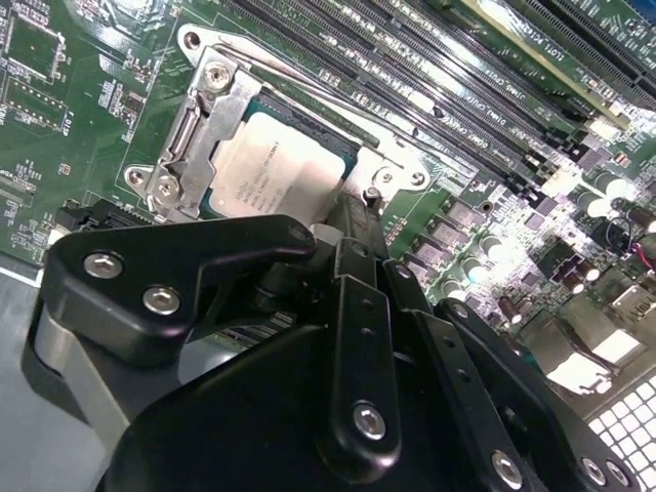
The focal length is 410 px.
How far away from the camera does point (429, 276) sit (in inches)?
7.23

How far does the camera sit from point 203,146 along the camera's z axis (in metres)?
0.147

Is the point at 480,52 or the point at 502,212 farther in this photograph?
the point at 502,212

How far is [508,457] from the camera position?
0.221 ft

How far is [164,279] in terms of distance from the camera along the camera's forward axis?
0.244 ft

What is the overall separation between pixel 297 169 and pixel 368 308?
7.3cm

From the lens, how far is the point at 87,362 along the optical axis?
6.5 cm

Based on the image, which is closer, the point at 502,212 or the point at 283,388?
the point at 283,388

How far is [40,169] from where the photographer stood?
0.518ft

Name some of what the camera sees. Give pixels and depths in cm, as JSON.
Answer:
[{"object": "cpu", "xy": [278, 165], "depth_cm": 14.9}]

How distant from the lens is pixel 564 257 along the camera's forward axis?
0.170 m

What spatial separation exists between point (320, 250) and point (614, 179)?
12.2cm

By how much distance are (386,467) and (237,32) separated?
0.135m

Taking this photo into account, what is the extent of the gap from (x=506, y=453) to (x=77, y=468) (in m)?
0.299

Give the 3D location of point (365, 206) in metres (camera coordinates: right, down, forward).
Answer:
(0.015, -0.014, 0.157)

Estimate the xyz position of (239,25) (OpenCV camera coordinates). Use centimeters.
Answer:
(-2.9, -7.3, 13.4)

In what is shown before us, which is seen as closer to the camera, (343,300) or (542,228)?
(343,300)

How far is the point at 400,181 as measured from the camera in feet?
0.522
